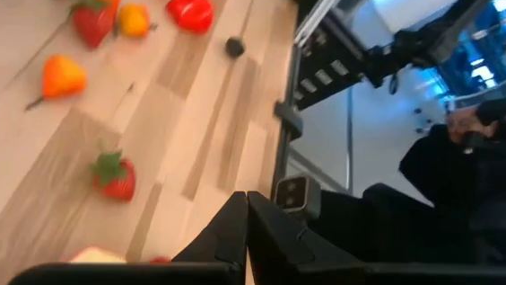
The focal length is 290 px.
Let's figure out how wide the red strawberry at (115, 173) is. around 1.1 inches
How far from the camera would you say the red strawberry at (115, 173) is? around 8.2 inches
